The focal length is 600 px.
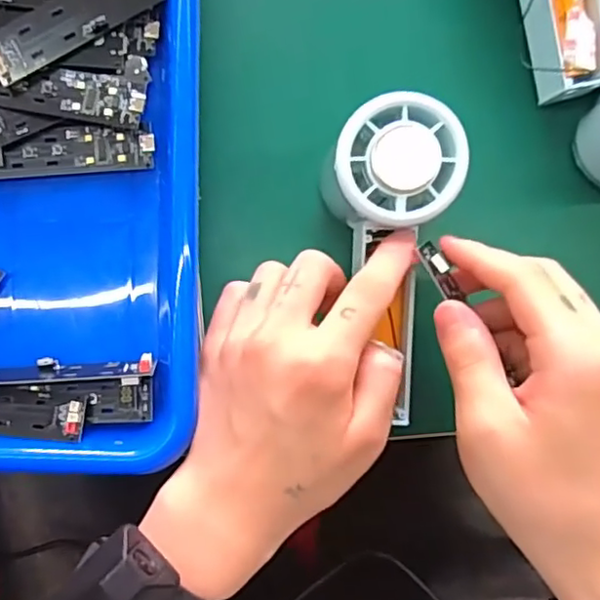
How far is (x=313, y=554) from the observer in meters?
0.457

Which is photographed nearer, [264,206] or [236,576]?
[236,576]

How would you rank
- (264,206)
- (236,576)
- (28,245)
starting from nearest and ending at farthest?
(236,576), (28,245), (264,206)

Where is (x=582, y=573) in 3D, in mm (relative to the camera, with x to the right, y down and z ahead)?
(106, 106, 250)

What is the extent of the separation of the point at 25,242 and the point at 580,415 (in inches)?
10.17

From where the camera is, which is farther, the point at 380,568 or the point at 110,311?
the point at 380,568

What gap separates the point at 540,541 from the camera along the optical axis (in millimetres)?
253

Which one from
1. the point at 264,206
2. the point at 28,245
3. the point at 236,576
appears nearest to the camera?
the point at 236,576

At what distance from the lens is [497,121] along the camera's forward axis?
34.9 cm

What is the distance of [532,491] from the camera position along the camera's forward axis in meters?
0.245

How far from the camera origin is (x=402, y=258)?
0.915 feet

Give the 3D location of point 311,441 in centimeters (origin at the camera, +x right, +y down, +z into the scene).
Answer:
(0.3, 6.0, 25.3)

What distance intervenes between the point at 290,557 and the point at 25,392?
0.853 ft

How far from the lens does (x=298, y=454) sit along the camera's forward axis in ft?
0.833

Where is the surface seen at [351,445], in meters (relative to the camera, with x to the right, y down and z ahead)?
(0.019, 0.062, 0.258)

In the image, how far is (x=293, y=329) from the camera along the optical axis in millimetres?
259

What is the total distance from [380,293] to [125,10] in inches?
7.29

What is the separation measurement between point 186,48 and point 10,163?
106mm

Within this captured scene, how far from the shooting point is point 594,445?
0.783 feet

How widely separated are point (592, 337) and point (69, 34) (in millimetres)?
266

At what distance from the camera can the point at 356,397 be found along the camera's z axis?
26.3 cm

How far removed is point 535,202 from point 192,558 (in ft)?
0.853

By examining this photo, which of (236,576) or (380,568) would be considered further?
(380,568)
